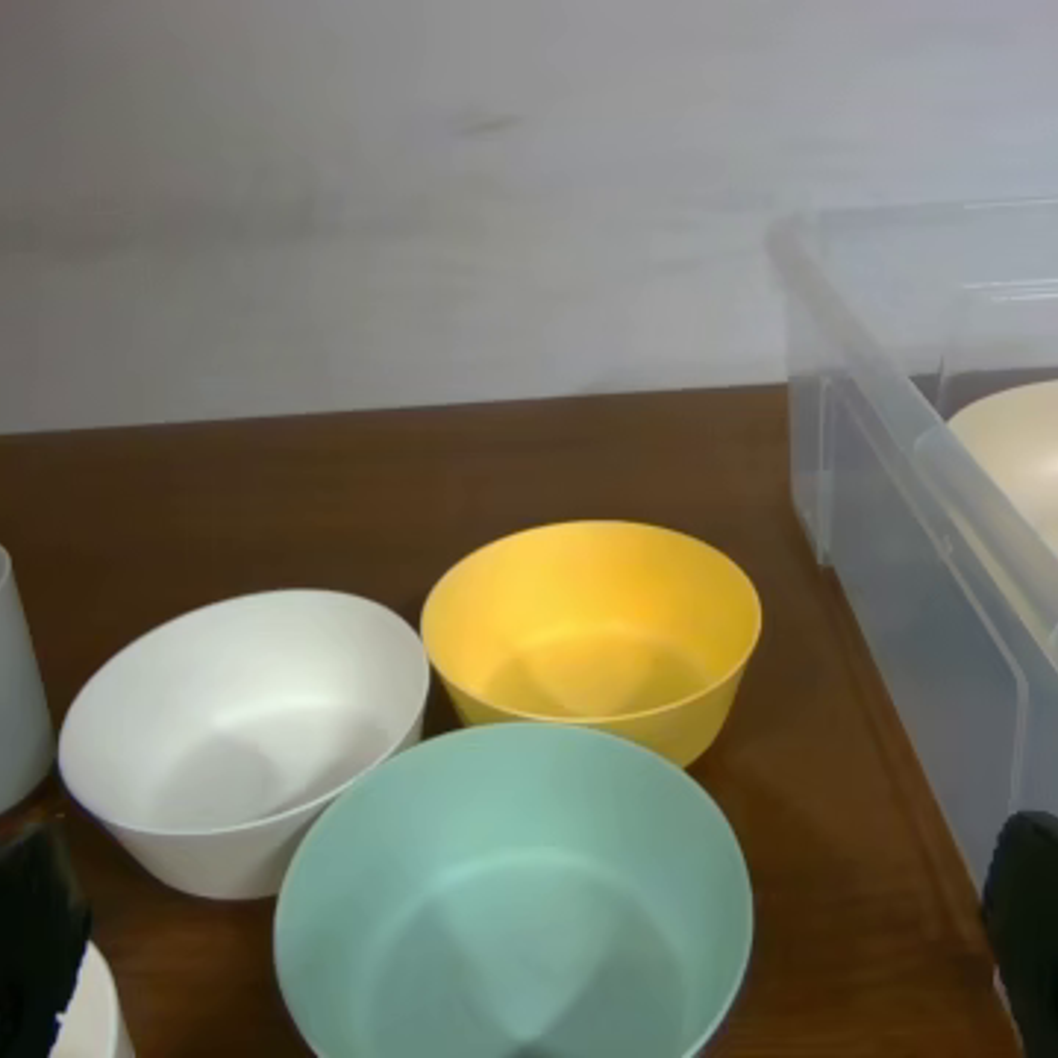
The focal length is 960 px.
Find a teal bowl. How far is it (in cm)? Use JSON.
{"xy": [512, 924], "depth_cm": 28.0}
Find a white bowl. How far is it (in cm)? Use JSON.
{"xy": [257, 703], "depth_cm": 36.5}
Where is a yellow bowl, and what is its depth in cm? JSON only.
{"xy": [595, 618], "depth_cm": 39.8}
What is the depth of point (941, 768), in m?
0.31
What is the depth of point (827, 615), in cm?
40.4
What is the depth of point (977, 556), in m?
0.22
